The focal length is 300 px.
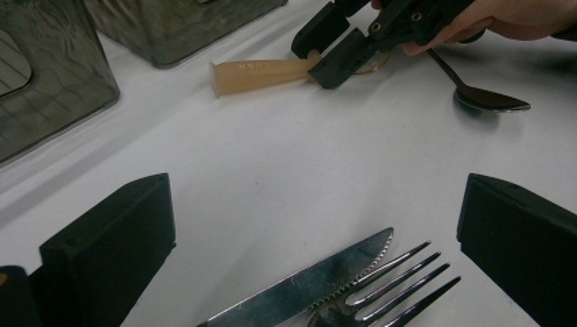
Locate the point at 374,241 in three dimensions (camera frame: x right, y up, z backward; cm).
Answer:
(4.1, -3.7, -13.9)

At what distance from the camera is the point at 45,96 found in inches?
5.55

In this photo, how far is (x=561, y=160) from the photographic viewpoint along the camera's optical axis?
0.191 metres

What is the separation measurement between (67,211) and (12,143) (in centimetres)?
4.5

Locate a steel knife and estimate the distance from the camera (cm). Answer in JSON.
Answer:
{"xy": [306, 279], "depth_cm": 12.4}

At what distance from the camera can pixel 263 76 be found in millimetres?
192

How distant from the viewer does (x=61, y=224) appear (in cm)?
12.8

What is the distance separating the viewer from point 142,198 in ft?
0.239

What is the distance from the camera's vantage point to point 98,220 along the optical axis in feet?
0.208

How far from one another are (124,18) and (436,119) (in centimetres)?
21.3

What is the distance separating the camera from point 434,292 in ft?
0.423

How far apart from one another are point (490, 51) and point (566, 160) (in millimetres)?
125

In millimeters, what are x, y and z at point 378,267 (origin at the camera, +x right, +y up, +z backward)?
(41, -47, -133)

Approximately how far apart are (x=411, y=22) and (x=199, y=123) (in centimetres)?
13.5

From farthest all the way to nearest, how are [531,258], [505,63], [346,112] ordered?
[505,63] → [346,112] → [531,258]

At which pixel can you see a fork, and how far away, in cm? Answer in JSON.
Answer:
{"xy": [388, 286], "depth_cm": 12.7}

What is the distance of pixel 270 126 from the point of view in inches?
7.04

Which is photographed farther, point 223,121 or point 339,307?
point 223,121

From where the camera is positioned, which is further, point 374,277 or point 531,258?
point 374,277
